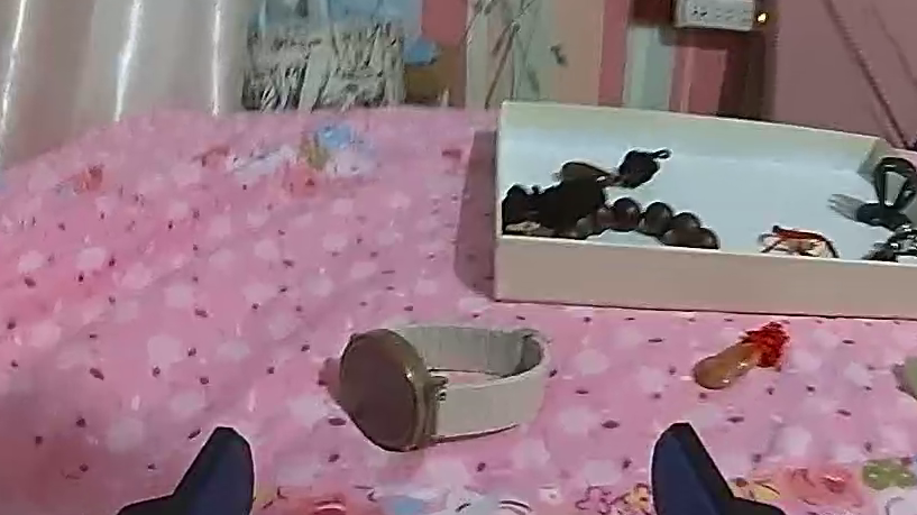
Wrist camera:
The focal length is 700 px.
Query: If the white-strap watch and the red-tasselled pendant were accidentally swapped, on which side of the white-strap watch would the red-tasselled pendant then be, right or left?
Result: left
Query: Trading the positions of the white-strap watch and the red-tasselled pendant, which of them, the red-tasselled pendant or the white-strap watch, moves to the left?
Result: the red-tasselled pendant
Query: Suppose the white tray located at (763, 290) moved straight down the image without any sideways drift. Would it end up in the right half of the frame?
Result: yes
